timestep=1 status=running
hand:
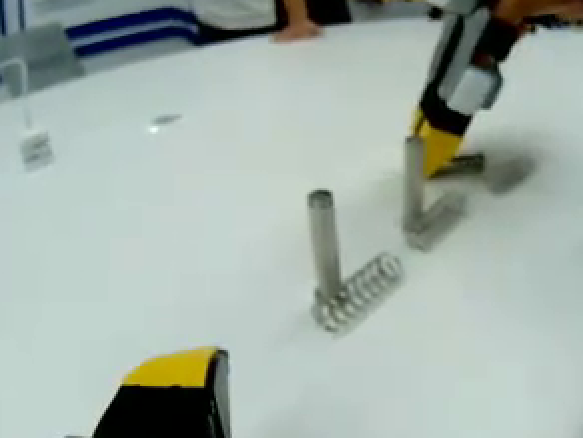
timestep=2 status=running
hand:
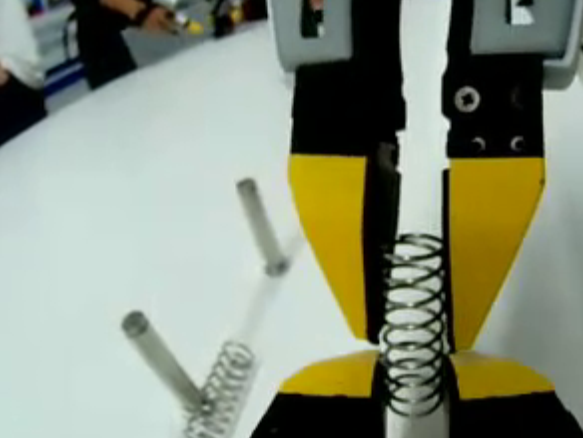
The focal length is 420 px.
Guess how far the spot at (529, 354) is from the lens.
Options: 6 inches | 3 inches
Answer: 6 inches
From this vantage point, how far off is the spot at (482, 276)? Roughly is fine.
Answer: 3 inches.
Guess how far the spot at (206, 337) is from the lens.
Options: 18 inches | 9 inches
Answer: 9 inches
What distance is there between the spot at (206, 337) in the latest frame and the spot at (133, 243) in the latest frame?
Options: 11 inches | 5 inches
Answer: 5 inches
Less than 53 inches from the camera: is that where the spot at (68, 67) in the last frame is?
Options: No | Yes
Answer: No
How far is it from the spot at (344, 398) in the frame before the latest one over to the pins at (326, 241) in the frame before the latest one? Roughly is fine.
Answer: 3 inches.
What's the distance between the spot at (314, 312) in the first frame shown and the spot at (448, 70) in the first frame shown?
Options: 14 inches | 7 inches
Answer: 7 inches
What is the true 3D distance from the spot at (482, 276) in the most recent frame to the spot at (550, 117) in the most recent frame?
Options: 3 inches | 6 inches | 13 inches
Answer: 13 inches
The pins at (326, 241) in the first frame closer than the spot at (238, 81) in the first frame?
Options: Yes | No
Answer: Yes
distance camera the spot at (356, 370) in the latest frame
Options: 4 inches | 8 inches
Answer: 4 inches
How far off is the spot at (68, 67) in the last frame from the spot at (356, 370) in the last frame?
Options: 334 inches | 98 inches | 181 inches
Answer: 98 inches
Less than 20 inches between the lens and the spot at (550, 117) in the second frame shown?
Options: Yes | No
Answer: Yes
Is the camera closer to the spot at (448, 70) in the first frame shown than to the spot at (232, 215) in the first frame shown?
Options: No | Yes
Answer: Yes
